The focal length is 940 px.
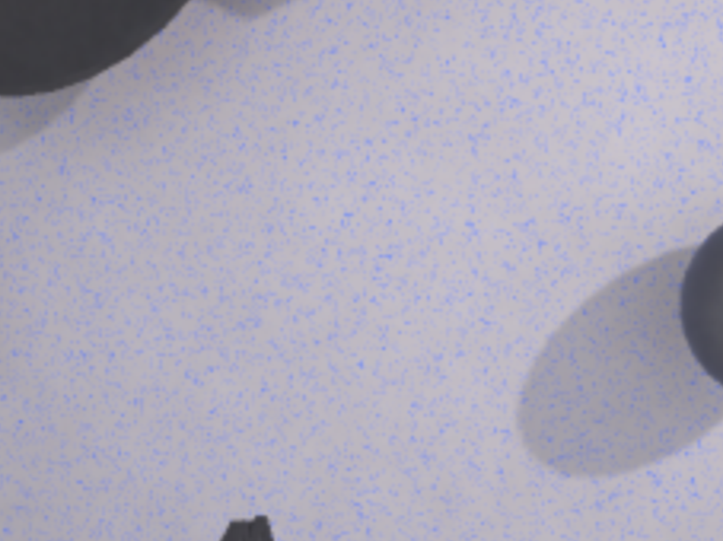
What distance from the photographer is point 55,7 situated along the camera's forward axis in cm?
29.9

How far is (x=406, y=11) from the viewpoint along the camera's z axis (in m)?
0.284

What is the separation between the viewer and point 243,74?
0.297m

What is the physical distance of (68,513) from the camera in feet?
1.111

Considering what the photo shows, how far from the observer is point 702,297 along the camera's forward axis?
241 mm

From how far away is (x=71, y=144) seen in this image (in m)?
0.313
